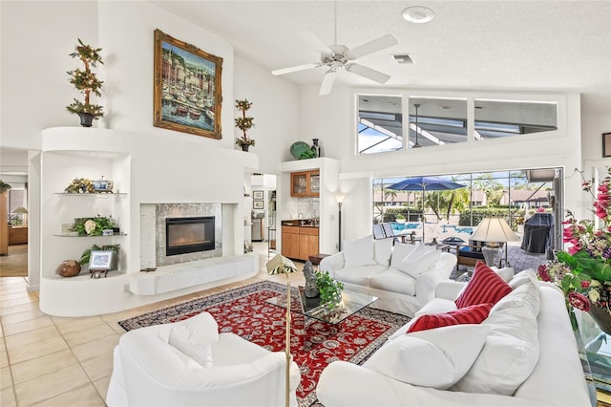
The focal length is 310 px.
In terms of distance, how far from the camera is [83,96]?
14.5 feet

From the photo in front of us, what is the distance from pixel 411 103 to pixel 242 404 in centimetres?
581

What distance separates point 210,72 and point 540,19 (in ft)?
15.3

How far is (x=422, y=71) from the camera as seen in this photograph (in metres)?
4.81

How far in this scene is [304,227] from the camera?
704cm

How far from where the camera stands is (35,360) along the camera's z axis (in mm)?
2699

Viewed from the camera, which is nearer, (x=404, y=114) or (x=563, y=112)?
(x=563, y=112)

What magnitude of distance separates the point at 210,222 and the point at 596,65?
559cm

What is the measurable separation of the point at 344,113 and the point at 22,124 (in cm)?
544

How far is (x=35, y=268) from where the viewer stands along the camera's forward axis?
4.85m

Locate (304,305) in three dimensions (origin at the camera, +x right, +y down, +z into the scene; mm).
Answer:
(-14, 1014, 3094)

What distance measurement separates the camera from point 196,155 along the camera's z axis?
195 inches

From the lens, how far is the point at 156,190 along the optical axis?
446 cm

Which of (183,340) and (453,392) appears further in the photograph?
(183,340)

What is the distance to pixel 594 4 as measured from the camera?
2.55 m

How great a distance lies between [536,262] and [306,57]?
5.29 m

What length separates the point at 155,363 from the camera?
1382 millimetres

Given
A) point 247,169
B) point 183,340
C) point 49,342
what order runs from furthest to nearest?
point 247,169 > point 49,342 > point 183,340

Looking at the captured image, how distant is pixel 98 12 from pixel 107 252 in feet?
11.0

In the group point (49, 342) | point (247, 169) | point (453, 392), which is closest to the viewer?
point (453, 392)

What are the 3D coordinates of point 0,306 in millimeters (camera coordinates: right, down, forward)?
(-3987, 1342, 4055)

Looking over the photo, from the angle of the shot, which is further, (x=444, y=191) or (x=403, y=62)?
(x=444, y=191)

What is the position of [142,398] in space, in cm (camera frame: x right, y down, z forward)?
(-75, 90, 143)
